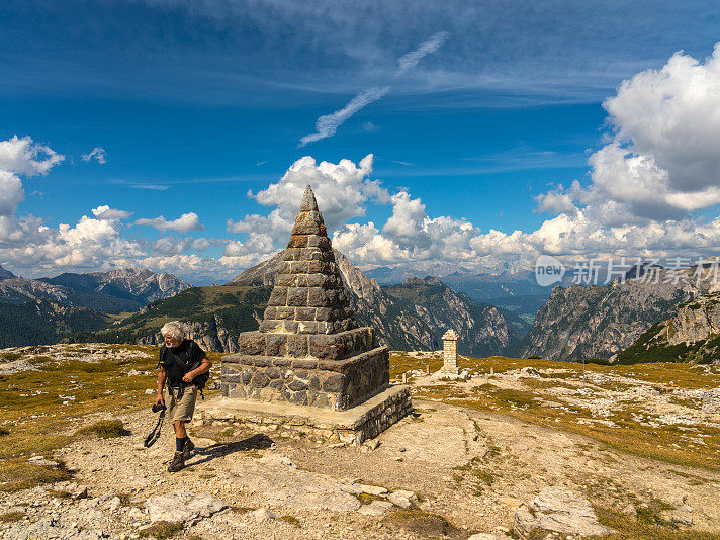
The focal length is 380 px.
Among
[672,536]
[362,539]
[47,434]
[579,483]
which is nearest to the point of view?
[362,539]

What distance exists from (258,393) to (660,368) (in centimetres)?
6805

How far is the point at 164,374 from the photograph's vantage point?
8.66 metres

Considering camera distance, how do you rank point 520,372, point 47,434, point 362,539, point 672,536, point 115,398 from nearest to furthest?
point 362,539 → point 672,536 → point 47,434 → point 115,398 → point 520,372

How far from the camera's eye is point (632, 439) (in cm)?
1689

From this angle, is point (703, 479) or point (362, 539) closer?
point (362, 539)

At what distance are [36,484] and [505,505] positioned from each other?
8.94 m

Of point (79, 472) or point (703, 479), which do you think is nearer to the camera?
point (79, 472)

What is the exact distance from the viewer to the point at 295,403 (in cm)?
1212

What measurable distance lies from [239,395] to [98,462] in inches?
187

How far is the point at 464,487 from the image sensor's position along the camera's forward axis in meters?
8.62

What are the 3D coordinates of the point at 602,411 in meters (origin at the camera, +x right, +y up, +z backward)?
(15.90, -9.34, -25.10)

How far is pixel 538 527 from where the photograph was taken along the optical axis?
263 inches

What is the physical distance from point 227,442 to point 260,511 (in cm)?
445

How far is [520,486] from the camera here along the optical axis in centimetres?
911

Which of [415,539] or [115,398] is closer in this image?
[415,539]

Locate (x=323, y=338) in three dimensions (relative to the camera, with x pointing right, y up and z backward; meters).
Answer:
(-1.22, -2.26, -12.34)

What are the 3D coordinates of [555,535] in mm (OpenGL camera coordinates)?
(3315, -4524, -6463)

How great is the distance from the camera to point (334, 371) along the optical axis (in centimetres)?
1182

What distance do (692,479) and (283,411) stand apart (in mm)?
11374

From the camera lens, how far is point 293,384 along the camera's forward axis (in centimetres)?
1219

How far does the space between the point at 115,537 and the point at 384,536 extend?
3887 mm

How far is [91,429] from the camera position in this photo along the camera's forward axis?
11377 millimetres
